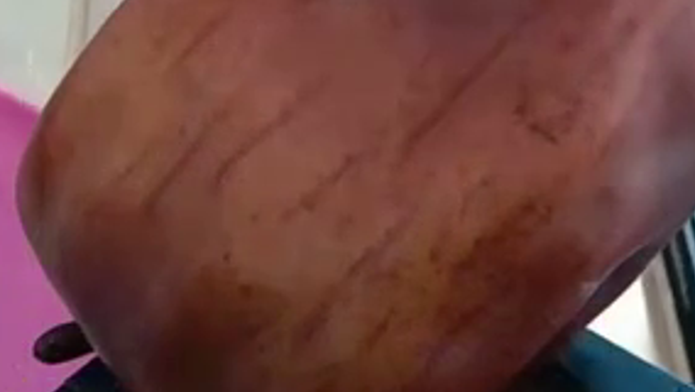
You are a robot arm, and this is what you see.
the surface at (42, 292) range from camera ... 29.4 centimetres
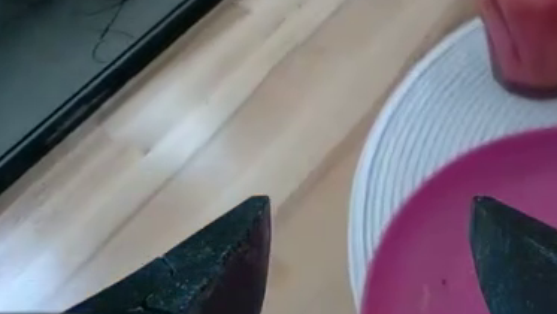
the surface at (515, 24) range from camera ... 23.9 centimetres
